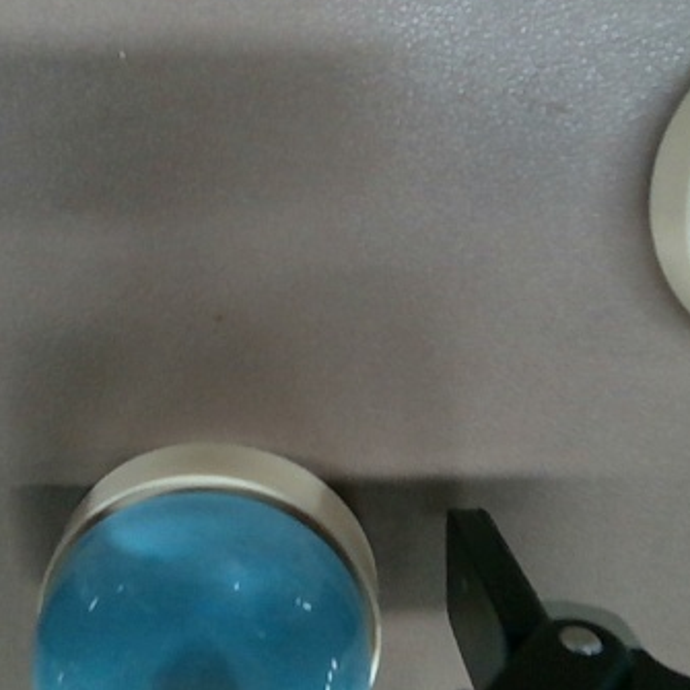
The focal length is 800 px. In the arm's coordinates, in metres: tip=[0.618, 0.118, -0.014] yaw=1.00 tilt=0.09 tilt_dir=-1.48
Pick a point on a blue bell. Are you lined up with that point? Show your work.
Blue bell: pixel (207, 614)
Going straight down, the gripper lands at: (211, 525)
Gap right in the image ≈ 0.004 m
Gap up in the image ≈ 0.010 m (measured in the arm's xy plane; from this camera angle, the point appears below the landing spot)
Image right, in the arm's axes = (cos(yaw), sin(yaw)) = (cos(1.00), sin(1.00)) = (0.540, 0.841)
Image up, in the arm's axes = (-sin(yaw), cos(yaw)) = (-0.841, 0.540)
Move = gap right * image right + gap up * image up = 0.004 * (0.540, 0.841) + 0.010 * (-0.841, 0.540) = (-0.006, 0.009) m
New position = tip + move = (0.618, 0.118) + (-0.006, 0.009) = (0.612, 0.127) m
Length of the move = sqrt((-0.006)^2 + 0.009^2) = 0.011 m
Lined up (within 0.02 m)? 0.011 < 0.02, so yes
